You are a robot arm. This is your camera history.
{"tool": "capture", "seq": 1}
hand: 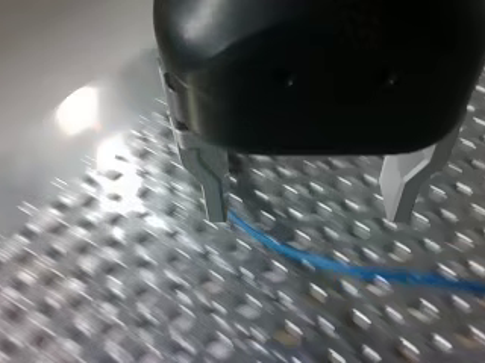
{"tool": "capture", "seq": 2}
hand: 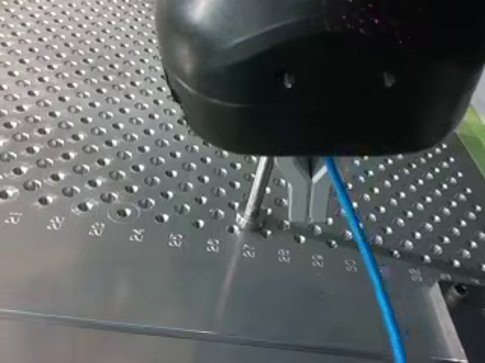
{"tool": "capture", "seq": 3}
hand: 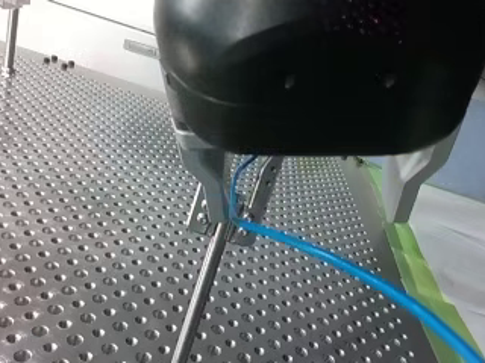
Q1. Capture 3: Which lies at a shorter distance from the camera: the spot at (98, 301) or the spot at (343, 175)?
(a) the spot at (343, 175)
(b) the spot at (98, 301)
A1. b

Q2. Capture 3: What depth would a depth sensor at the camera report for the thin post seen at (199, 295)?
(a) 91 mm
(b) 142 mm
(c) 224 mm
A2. c

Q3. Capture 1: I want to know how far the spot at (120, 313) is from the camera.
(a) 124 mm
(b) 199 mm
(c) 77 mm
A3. b

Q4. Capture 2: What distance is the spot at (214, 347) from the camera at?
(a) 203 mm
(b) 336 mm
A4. a

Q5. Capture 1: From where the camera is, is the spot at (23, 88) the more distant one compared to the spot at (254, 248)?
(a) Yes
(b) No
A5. a

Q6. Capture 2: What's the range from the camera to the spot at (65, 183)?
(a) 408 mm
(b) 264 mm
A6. b

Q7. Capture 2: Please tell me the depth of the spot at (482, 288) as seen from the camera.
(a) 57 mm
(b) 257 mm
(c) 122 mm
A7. b

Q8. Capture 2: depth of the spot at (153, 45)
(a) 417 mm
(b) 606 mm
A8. a

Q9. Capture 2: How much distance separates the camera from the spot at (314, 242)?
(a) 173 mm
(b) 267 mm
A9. b

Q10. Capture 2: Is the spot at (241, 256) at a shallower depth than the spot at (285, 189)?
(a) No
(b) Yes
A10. b

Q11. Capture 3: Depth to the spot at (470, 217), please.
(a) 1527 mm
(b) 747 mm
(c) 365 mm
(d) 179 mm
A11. b

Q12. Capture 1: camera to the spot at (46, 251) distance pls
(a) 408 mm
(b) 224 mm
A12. b

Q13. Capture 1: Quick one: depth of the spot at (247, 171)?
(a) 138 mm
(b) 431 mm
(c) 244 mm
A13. c

